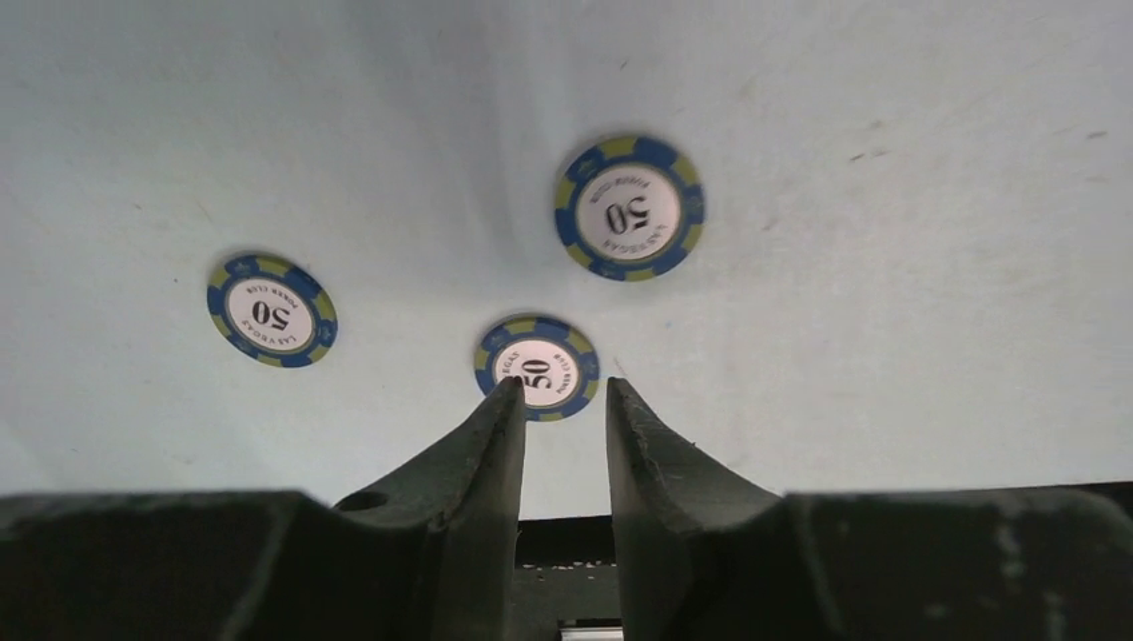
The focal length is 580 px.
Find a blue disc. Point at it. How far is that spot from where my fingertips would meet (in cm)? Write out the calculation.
Where the fingertips would meet: at (563, 391), depth ≈ 14.9 cm
Blue disc: at (532, 347), depth ≈ 17.9 cm
Forward = object depth - fingertip depth = 17.9 - 14.9 = 3.0 cm
Right of the fingertips ≈ -1.0 cm
Down from the fingertips ≈ -1.0 cm
Distance = sqrt(forward^2 + right^2 + down^2) = sqrt(3.0^2 + (-1.0)^2 + (-1.0)^2) = 3.3 cm
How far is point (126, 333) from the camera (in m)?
0.189
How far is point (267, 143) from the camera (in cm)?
15.1
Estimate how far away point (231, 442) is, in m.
0.213
